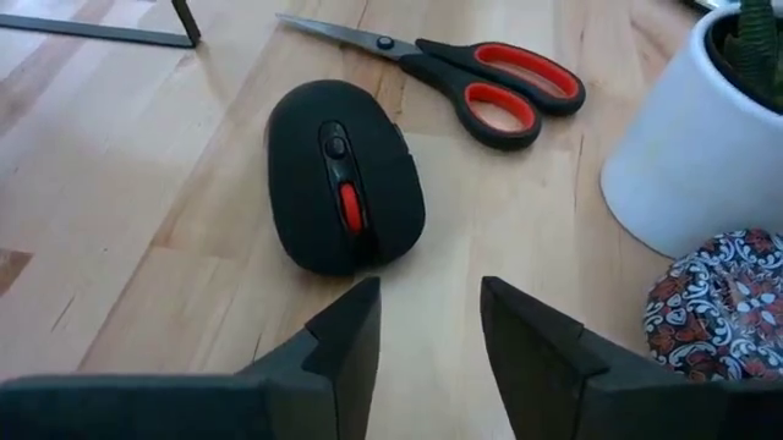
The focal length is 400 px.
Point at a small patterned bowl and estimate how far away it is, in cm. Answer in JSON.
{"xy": [722, 304], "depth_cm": 11.9}
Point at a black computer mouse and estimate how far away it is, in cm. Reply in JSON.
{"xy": [345, 190], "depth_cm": 15.1}
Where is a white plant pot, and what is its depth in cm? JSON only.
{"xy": [697, 154], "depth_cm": 13.7}
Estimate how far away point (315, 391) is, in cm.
5.0
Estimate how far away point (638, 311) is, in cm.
16.0
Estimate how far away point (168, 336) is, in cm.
15.3
